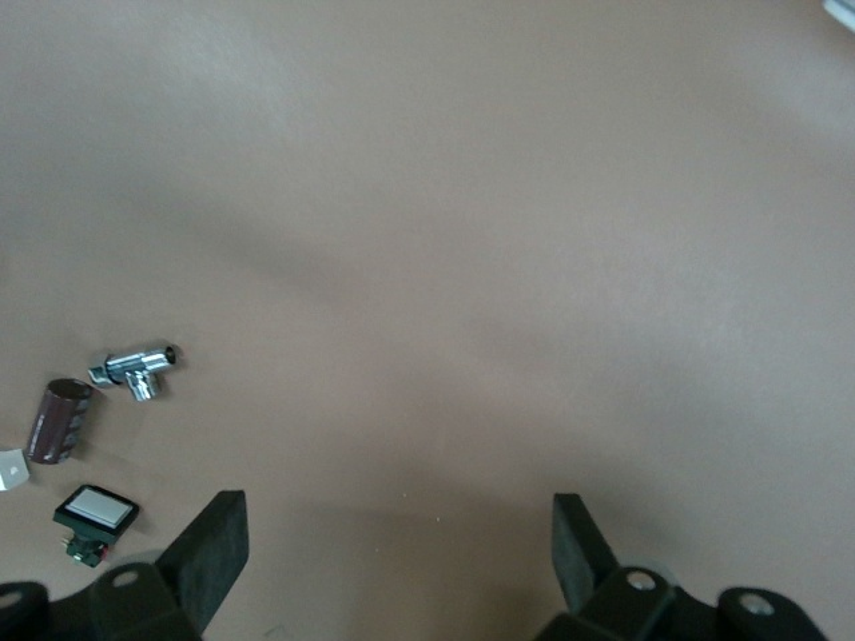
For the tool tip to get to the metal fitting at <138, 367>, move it 20.9cm to the left, 1.2cm up and 22.1cm forward.
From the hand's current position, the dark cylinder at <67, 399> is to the left.
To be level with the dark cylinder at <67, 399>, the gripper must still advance 21.9cm.
